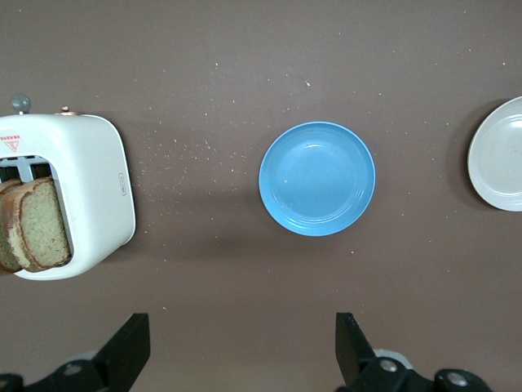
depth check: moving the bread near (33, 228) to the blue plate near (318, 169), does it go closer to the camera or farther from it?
farther
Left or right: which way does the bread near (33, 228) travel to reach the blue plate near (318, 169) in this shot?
right
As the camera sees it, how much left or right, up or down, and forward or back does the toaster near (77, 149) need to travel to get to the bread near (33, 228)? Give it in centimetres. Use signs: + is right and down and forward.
(-2.6, +10.0, -4.3)
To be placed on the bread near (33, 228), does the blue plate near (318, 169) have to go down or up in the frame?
down
